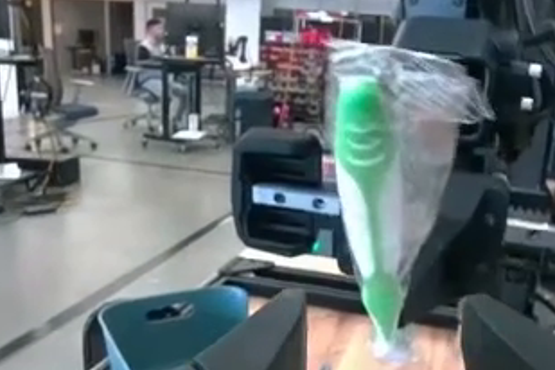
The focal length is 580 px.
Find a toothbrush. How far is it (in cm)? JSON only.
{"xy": [365, 144], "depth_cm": 13.0}
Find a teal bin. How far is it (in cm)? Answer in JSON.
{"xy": [158, 329], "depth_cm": 56.1}
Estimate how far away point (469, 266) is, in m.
0.26
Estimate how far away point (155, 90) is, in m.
6.04
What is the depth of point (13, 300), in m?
2.74
